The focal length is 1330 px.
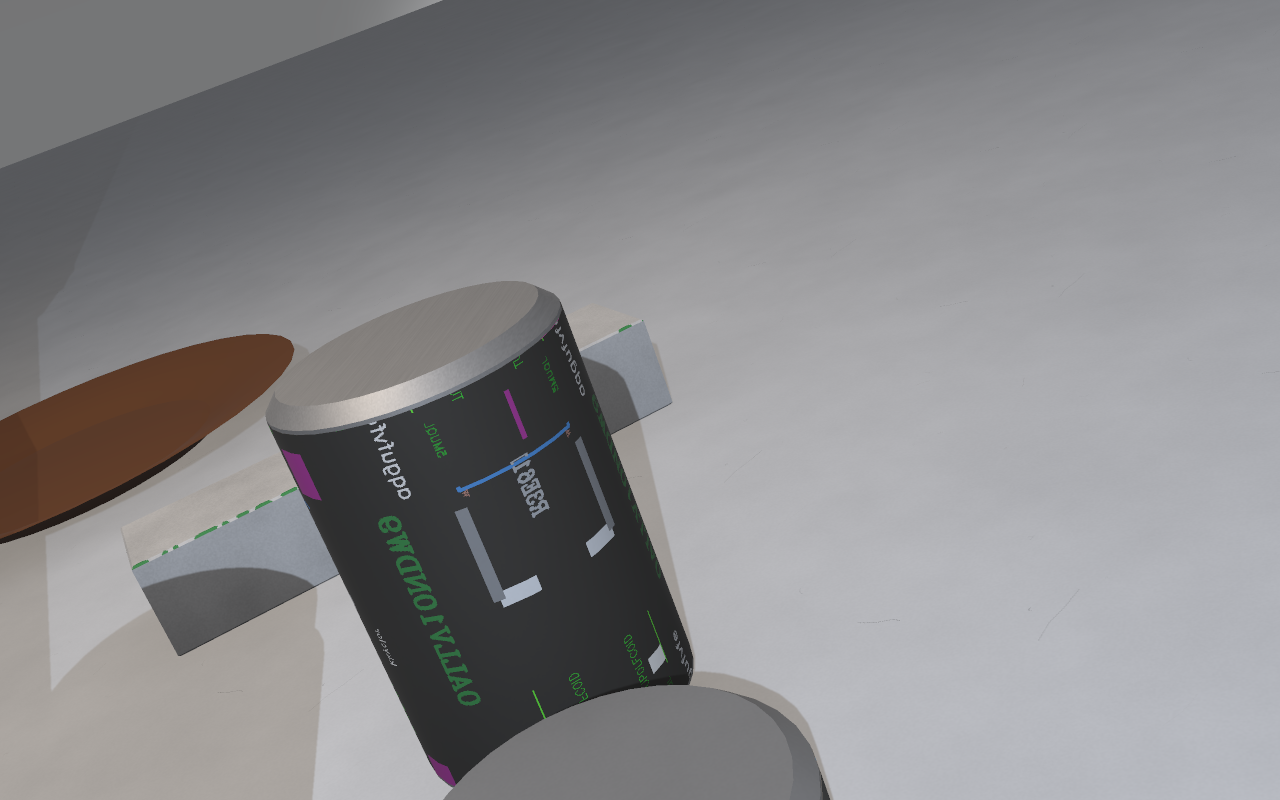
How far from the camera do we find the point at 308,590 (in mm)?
480

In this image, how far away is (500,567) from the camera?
0.975ft

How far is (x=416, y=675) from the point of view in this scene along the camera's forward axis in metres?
0.314

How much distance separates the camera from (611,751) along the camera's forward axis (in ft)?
0.885

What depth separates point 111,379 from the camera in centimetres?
82.7

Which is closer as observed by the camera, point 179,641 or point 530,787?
point 530,787

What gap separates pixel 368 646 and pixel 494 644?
13.5 centimetres

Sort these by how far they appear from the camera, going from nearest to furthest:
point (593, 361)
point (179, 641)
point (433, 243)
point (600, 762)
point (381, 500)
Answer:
point (600, 762) → point (381, 500) → point (179, 641) → point (593, 361) → point (433, 243)

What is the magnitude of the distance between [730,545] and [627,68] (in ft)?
3.773

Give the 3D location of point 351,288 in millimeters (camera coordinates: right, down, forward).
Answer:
(-198, -77, 917)

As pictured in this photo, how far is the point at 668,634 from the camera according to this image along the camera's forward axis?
332 millimetres

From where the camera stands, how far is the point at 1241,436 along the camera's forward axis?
1.203 feet

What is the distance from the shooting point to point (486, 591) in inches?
11.75

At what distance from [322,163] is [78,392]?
837 millimetres

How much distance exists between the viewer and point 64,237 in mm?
1815

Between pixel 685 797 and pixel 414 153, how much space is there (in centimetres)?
124.9

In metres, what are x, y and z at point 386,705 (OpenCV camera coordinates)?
(-0.074, 0.089, 0.388)

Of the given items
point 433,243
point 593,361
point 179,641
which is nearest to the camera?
point 179,641

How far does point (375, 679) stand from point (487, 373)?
0.510 ft

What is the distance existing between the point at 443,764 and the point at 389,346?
0.104 metres

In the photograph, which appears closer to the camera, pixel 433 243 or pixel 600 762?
pixel 600 762

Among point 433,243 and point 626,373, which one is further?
point 433,243

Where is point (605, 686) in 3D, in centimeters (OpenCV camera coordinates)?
(-0.8, 6.7, 31.4)
